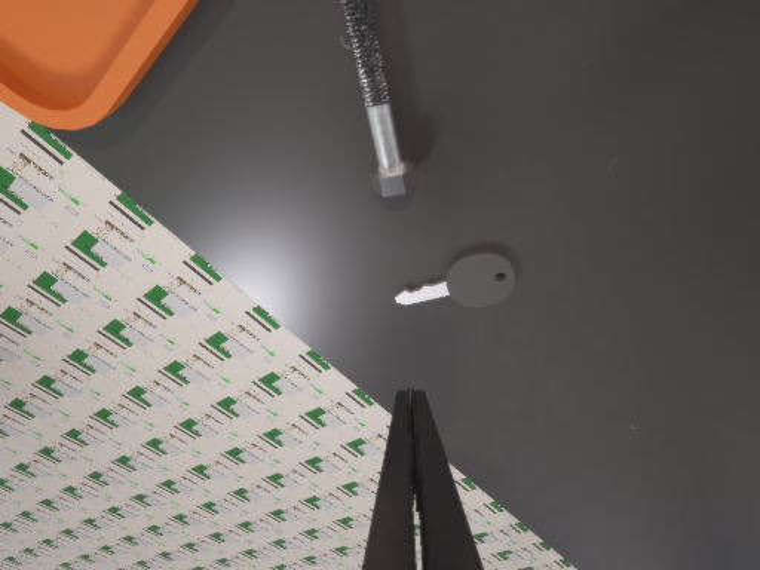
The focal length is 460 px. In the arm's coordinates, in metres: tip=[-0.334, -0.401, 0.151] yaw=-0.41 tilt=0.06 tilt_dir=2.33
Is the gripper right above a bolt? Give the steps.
Bolt: at (377, 103)
Spot straight below the gripper: (410, 279)
Gap right in the image ≈ -0.012 m
Gap up in the image ≈ 0.069 m
Image right, in the arm's axes = (cos(yaw), sin(yaw)) = (cos(-0.41), sin(-0.41)) = (0.917, -0.399)
Image up, in the arm's axes = (-sin(yaw), cos(yaw)) = (0.399, 0.917)
Move = gap right × image right + gap up × image up = -0.012 × (0.917, -0.399) + 0.069 × (0.399, 0.917) = (0.017, 0.068) m
Target = tip + move = (-0.334, -0.401) + (0.017, 0.068) = (-0.317, -0.333) m
Distance to move = √(0.017² + 0.068²) = 0.070 m
Lined up (within 0.02 m)? 0.070 ≥ 0.02, so no
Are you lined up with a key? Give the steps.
Key: at (469, 281)
Spot straight below the gripper: (410, 279)
Gap right in the image ≈ 0.022 m
Gap up in the image ≈ 0.002 m
Image right, in the arm's axes = (cos(yaw), sin(yaw)) = (cos(-0.41), sin(-0.41)) = (0.917, -0.399)
Image up, in the arm's axes = (-sin(yaw), cos(yaw)) = (0.399, 0.917)
Move = gap right × image right + gap up × image up = 0.022 × (0.917, -0.399) + 0.002 × (0.399, 0.917) = (0.021, -0.007) m
Target = tip + move = (-0.334, -0.401) + (0.021, -0.007) = (-0.313, -0.408) m
Distance to move = √(0.021² + (-0.007)²) = 0.022 m
Lined up (within 0.02 m)? 0.022 ≥ 0.02, so no
